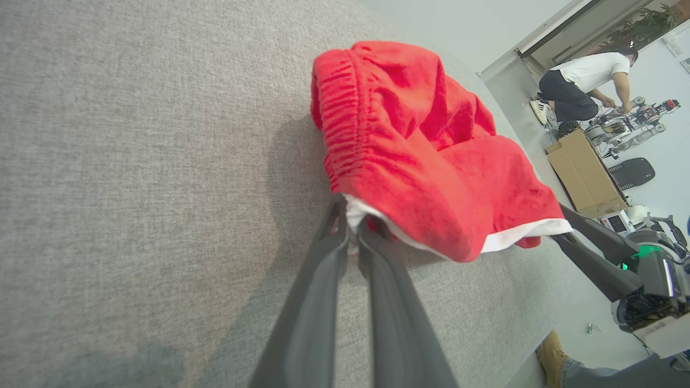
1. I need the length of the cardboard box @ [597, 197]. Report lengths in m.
0.654
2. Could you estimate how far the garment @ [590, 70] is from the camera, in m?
2.303
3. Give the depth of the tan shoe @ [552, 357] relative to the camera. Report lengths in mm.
794
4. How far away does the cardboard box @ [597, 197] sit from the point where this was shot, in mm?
1841
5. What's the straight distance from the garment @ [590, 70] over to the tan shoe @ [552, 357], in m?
2.712
